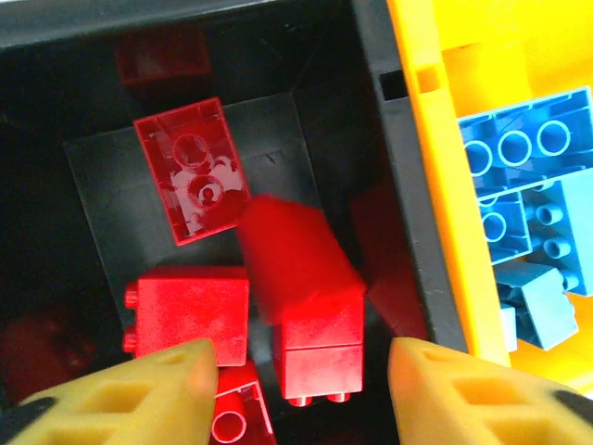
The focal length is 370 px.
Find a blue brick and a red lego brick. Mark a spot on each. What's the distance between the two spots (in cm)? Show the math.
Blue brick: pixel (530, 287), depth ≈ 15.4 cm
Red lego brick: pixel (188, 147), depth ≈ 13.7 cm
Difference across the image ≈ 15.1 cm
Depth difference = 15.4 - 13.7 = 1.7 cm
Straight-line distance = √(difference across the image² + depth difference²) = √(15.1² + 1.7²) = 15.2 cm
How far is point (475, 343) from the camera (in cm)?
9.9
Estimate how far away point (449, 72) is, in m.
0.174
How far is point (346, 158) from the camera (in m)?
0.123
